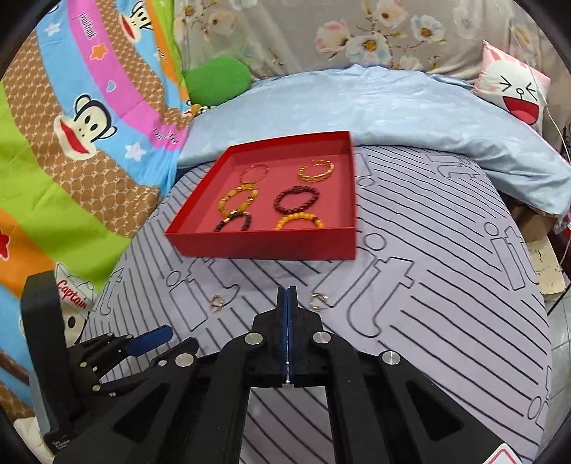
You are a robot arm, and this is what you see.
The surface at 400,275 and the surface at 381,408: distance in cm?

approx. 18 cm

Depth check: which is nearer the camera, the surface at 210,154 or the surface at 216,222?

the surface at 216,222

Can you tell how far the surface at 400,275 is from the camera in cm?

approx. 21 cm

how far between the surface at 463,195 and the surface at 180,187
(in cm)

approx. 55 cm

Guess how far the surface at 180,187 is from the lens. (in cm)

approx. 45 cm

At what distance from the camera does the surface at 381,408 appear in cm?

approx. 5 cm

